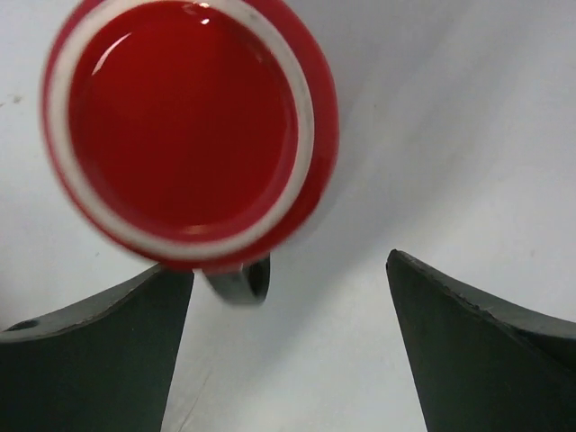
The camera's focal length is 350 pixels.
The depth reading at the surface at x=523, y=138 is 17 cm.
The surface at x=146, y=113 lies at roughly 10 cm from the camera.
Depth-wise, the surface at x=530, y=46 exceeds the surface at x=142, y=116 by 6 cm.
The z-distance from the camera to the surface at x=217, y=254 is 10 cm.
